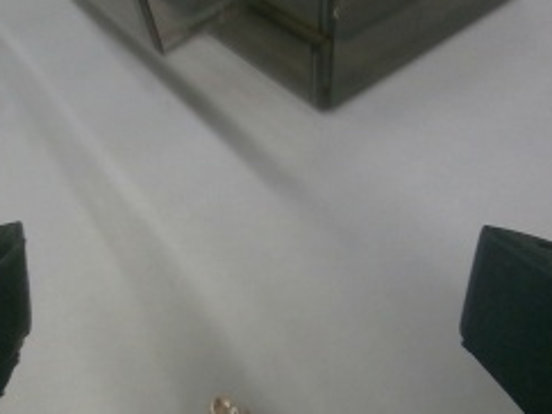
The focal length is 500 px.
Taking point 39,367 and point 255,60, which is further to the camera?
point 255,60

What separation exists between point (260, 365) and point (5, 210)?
0.440 ft

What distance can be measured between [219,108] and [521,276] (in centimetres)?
18.1

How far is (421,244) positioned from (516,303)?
0.340 feet

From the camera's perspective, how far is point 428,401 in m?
0.155

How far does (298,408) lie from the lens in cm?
15.3

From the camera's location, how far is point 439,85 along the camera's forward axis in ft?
0.798

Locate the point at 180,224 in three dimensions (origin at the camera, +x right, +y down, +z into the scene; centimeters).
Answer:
(-3.9, 0.7, 19.9)

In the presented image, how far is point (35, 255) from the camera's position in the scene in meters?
0.191

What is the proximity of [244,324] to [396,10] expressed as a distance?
0.472ft

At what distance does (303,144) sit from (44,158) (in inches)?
4.85

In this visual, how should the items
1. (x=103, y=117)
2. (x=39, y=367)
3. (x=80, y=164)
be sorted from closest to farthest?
(x=39, y=367), (x=80, y=164), (x=103, y=117)

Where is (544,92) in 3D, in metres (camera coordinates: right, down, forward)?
(0.114, -0.050, 0.236)

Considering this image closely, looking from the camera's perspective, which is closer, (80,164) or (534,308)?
(534,308)

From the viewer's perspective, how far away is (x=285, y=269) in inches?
7.25

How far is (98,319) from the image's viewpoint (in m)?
0.173

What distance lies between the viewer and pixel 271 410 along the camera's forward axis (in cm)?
15.3

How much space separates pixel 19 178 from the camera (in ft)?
0.718

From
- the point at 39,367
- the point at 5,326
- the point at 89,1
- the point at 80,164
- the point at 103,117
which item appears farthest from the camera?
the point at 89,1

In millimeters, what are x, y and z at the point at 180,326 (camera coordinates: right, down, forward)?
(-34, 42, 171)

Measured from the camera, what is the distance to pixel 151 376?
0.159m

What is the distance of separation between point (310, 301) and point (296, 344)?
0.055 ft

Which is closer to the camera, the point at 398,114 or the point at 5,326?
the point at 5,326
